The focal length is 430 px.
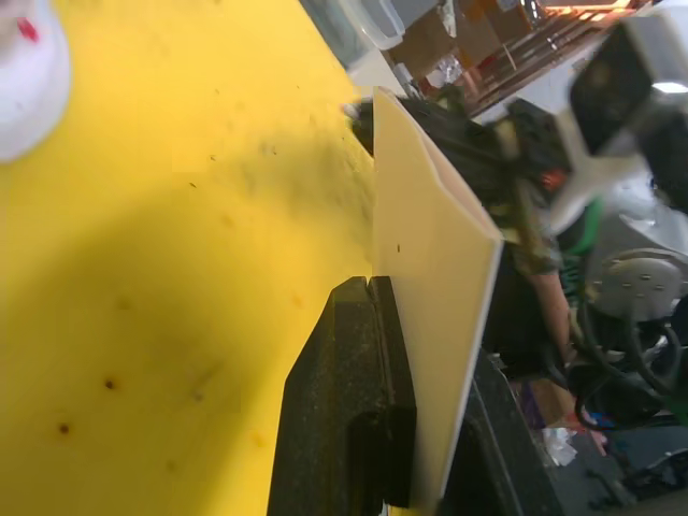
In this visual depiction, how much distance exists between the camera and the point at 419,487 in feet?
0.199

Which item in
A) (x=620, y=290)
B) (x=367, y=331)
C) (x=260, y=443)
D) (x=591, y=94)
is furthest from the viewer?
(x=620, y=290)

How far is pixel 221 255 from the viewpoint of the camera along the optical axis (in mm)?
168

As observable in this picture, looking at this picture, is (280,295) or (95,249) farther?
(280,295)

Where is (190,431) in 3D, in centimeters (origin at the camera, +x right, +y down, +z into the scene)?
(-4.6, 5.2, 12.6)

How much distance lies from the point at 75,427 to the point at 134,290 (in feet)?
0.136

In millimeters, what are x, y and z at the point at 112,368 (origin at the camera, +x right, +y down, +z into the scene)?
(-64, 30, 116)

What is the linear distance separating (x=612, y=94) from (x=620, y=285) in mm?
161

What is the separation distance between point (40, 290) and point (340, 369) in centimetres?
9.2

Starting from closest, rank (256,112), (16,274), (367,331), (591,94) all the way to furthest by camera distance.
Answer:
(367,331), (16,274), (591,94), (256,112)

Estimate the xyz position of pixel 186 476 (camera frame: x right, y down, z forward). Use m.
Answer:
(-0.045, 0.062, 0.119)

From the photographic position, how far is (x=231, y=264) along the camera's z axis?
16.9 cm

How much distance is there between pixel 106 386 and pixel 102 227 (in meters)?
0.049

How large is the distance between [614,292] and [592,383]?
76mm

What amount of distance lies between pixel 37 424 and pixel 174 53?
171 millimetres

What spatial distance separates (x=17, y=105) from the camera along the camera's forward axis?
0.113m

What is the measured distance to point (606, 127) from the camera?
0.177 meters

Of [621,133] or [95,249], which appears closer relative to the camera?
[95,249]

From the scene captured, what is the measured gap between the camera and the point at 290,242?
207mm

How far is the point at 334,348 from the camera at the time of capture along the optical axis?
0.066 metres

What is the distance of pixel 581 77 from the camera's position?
0.616 ft

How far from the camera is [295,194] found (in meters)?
0.228

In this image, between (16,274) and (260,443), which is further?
(260,443)
